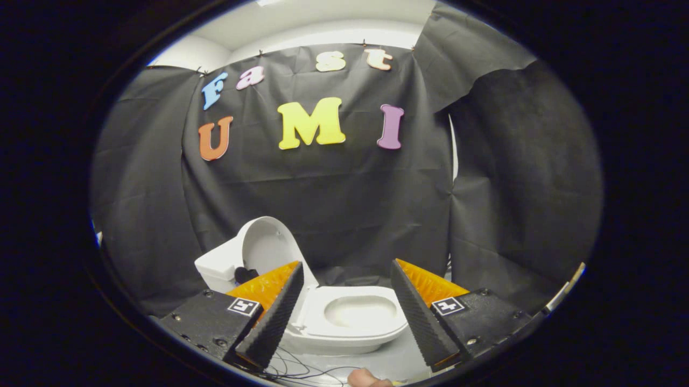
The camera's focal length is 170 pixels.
Query: Work out how much farther the surface at (334, 245) lies from the camera than the surface at (346, 132) does. Report lengths in centimeters. A rough figure will do.
Result: about 22 cm
Query: Between the surface at (473, 239) and the surface at (281, 80), which is nearer the lens?
Result: the surface at (473, 239)
Query: Where along the depth axis is the surface at (316, 149), counting from the camera in centimeters? A rough figure will do.
Result: about 90 cm
